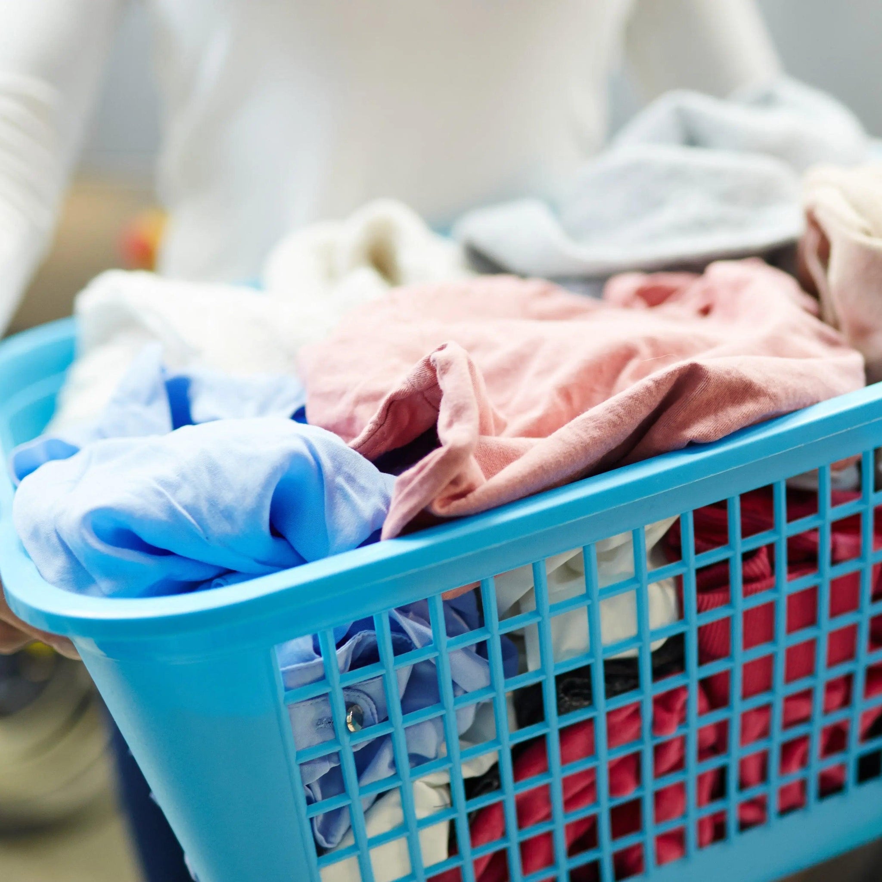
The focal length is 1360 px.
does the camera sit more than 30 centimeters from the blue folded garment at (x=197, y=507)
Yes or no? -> yes
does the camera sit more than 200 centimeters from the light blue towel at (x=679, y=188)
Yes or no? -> no
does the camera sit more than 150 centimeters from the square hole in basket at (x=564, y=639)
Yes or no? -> no
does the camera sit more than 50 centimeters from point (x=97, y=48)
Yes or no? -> yes
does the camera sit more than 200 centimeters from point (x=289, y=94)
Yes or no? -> no
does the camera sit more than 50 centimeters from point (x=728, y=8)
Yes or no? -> yes
